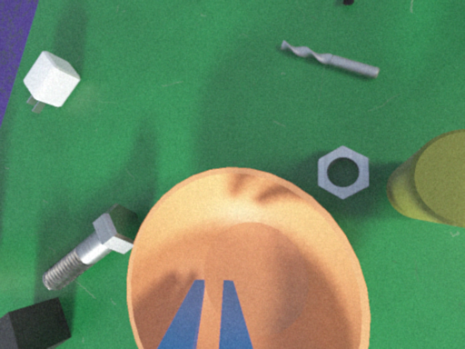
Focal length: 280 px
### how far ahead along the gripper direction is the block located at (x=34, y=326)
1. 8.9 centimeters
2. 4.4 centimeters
2. 4.4 centimeters

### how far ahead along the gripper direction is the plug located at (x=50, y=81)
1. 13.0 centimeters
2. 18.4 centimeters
1. 13.0 centimeters

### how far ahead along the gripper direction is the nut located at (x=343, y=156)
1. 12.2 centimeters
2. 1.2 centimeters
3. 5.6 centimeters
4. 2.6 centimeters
4. 2.6 centimeters

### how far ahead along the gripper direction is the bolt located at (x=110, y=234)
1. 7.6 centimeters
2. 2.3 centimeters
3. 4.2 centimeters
3. 4.2 centimeters

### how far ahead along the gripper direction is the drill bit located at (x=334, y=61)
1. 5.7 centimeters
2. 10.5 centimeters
1. 5.7 centimeters

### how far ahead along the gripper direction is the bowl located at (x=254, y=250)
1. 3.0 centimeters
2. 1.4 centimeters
1. 3.0 centimeters

